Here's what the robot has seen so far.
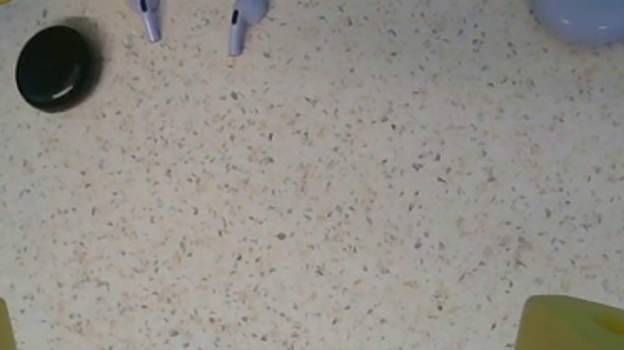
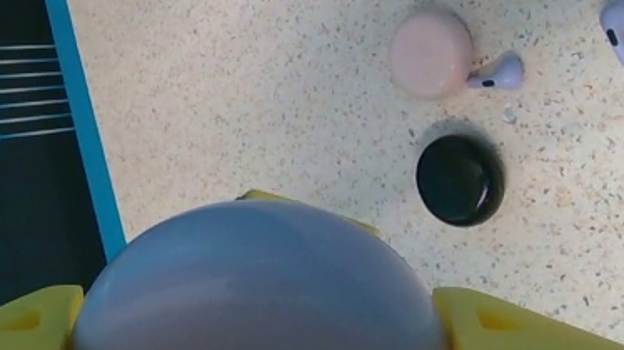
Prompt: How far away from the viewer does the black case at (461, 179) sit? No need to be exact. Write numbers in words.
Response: three hundred thirty-seven millimetres

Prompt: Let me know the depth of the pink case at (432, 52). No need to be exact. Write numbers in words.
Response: three hundred fifty millimetres

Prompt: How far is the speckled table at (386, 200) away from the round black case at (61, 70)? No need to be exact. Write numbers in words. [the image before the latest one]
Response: one hundred eighty-four millimetres

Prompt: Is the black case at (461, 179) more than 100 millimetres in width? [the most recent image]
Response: no

